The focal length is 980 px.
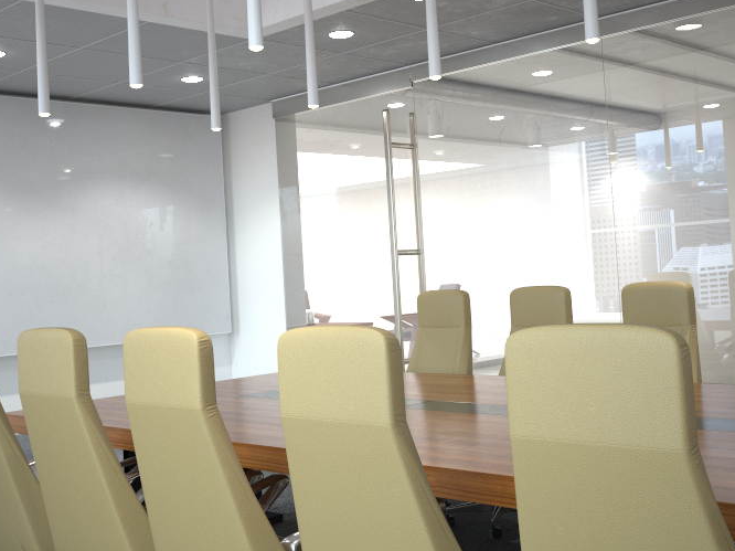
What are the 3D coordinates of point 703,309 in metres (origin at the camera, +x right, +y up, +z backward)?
(2.52, -0.25, -7.44)

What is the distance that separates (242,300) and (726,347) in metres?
5.61

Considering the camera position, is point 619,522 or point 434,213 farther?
point 434,213

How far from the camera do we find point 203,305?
10.8 meters

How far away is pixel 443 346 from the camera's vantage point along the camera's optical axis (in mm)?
6834

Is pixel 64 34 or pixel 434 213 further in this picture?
pixel 434 213

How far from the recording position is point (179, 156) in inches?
420

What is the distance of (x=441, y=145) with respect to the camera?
9.07m

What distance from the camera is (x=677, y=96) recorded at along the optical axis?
750cm

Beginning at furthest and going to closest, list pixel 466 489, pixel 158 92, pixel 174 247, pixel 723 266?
1. pixel 174 247
2. pixel 158 92
3. pixel 723 266
4. pixel 466 489

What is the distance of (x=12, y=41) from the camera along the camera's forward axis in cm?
744

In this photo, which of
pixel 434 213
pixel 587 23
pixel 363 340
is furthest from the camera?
pixel 434 213

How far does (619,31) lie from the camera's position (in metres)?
7.76

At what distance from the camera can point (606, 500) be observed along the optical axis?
2.18 m

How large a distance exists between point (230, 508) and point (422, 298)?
13.0ft

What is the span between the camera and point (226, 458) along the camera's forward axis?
316cm

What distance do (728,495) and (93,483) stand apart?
7.49 feet

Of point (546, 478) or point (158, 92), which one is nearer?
point (546, 478)

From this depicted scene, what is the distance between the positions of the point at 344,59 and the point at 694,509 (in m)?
7.23

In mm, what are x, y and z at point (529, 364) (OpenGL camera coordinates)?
(370, -204, -2266)

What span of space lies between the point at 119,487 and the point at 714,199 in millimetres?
5226

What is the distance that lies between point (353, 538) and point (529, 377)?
843 mm

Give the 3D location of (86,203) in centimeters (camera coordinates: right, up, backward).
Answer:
(-284, 73, -980)
